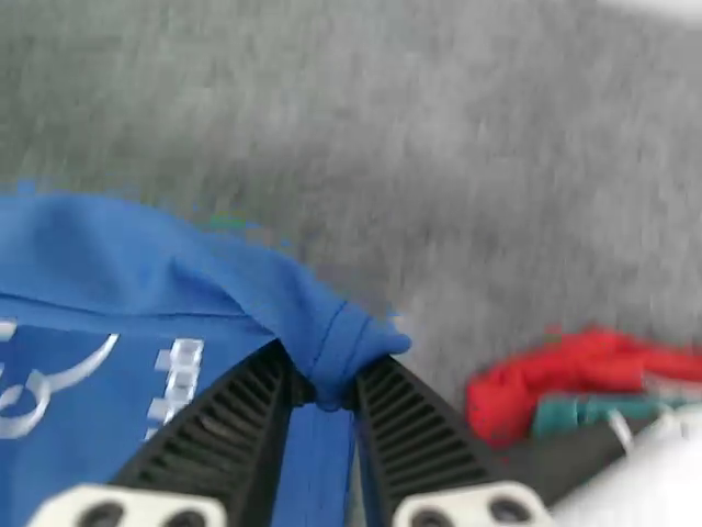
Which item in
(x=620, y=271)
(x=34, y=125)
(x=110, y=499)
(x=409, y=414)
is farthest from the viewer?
(x=620, y=271)

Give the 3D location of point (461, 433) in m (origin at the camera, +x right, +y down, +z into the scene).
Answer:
(0.019, 0.032, 0.093)

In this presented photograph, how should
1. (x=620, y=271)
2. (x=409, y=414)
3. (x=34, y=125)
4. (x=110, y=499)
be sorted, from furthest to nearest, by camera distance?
(x=620, y=271), (x=34, y=125), (x=409, y=414), (x=110, y=499)

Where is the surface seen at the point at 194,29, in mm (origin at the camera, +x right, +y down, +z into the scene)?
(-82, -115, 244)

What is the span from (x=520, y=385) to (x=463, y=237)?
7.6 centimetres

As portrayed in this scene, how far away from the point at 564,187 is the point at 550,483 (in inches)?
5.70

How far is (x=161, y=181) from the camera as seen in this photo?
0.235 m

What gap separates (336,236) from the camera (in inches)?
9.54

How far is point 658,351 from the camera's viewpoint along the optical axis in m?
0.231

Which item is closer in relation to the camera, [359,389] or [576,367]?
[359,389]

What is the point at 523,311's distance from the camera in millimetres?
250

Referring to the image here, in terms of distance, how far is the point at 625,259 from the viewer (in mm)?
259

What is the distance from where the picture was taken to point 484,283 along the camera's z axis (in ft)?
0.817

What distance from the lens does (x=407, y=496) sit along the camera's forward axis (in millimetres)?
83

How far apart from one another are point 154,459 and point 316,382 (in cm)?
4.3

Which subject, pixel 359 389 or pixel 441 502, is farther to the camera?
pixel 359 389

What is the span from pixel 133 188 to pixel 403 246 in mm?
131

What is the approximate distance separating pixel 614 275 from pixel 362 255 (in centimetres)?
13.2

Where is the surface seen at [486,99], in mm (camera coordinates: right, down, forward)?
(65, -86, 258)

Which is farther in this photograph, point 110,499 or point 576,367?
point 576,367

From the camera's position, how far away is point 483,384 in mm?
226

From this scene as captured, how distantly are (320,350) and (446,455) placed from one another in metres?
0.039

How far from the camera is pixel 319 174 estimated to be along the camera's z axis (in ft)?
0.800
